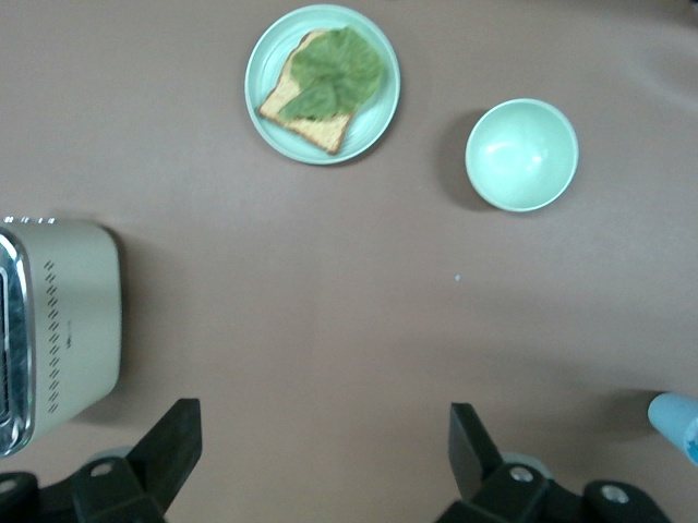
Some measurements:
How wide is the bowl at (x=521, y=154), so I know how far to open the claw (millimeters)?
About 138 millimeters

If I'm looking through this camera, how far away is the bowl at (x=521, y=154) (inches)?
About 21.7 inches

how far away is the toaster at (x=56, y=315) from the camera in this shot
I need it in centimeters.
About 46.1 centimeters

